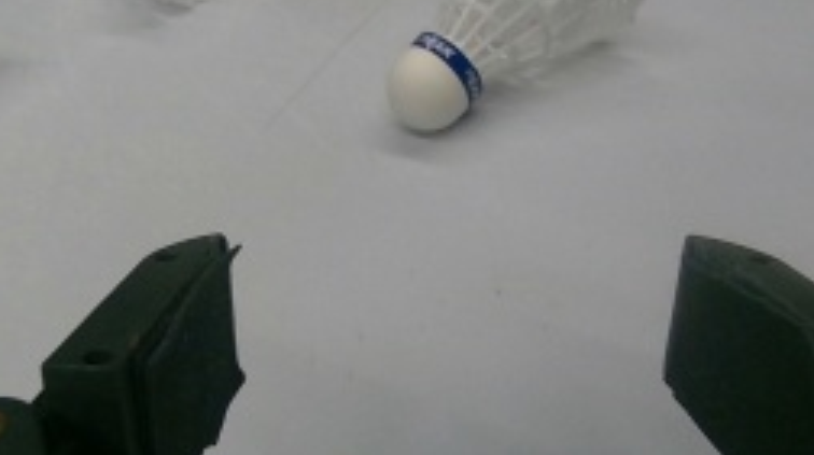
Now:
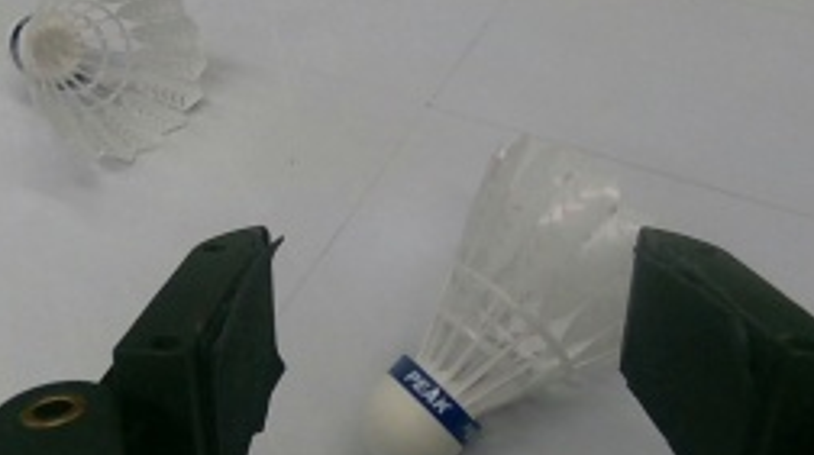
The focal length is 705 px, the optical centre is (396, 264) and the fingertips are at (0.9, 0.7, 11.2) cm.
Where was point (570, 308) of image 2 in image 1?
out of view
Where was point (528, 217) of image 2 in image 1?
out of view
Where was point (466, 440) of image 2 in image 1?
[472, 90]
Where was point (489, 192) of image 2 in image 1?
out of view
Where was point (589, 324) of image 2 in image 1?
out of view
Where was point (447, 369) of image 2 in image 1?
[458, 36]
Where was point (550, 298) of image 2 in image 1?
out of view
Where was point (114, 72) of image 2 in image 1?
out of view
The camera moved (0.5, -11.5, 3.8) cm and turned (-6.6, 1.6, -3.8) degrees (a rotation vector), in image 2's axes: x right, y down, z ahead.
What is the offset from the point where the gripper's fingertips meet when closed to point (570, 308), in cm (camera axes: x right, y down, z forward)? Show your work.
In image 1: out of view, so can't triangulate
Depth by eye ≈ 15.4 cm
Right of the camera = (x - centre x) · depth / focal length = (570 - 396) · 15.4 / 705 = 3.8 cm
Down from the camera = (y - centre y) · depth / focal length = (308 - 264) · 15.4 / 705 = 1.0 cm
Offset = (right, down, depth) - fingertips = (3.8, 1.0, 15.4) - (0.9, 0.7, 11.2) = (2.9, 0.3, 4.2) cm
Is that point where the fingertips would close? no
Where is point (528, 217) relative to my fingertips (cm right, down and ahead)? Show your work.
In image 1: out of view, so can't triangulate
Depth by eye ≈ 15.6 cm
Right of the camera = (x - centre x) · depth / focal length = (528 - 396) · 15.6 / 705 = 2.9 cm
Down from the camera = (y - centre y) · depth / focal length = (217 - 264) · 15.6 / 705 = -1.0 cm
Offset = (right, down, depth) - fingertips = (2.9, -1.0, 15.6) - (0.9, 0.7, 11.2) = (2.0, -1.7, 4.4) cm
Is that point where the fingertips would close? no
